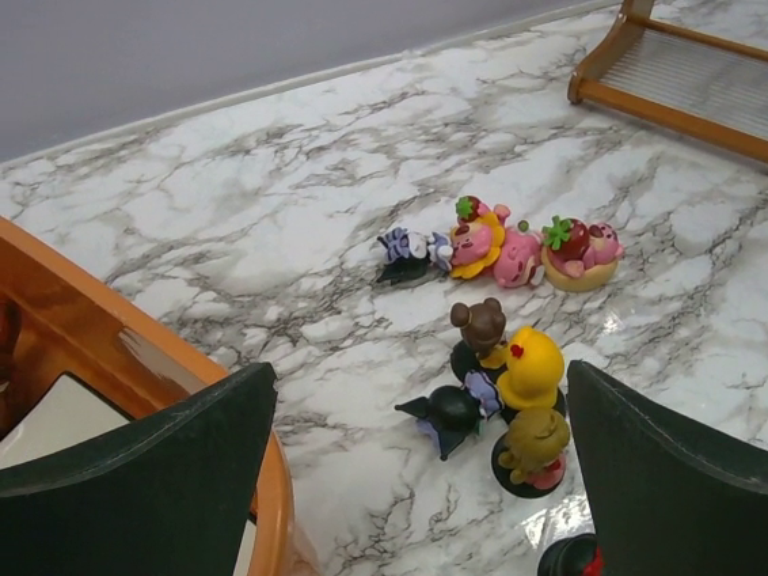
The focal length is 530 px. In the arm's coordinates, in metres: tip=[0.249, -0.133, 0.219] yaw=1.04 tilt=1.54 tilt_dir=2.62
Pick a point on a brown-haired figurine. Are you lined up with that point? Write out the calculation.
Brown-haired figurine: pixel (529, 461)
Spot straight below the gripper: (438, 556)
Error right in the image ≈ 0.052 m
Error up in the image ≈ 0.040 m
Image right, in the arm's axes = (cos(yaw), sin(yaw)) = (cos(1.04), sin(1.04)) = (0.506, 0.862)
Image up, in the arm's axes = (-sin(yaw), cos(yaw)) = (-0.862, 0.506)
Move = error right × image right + error up × image up = 0.052 × (0.506, 0.862) + 0.040 × (-0.862, 0.506) = (-0.008, 0.065) m
New position = tip + move = (0.249, -0.133) + (-0.008, 0.065) = (0.241, -0.068) m
Length of the move = √((-0.008)² + 0.065²) = 0.065 m
Lined up (within 0.02 m)? 0.065 ≥ 0.02, so no
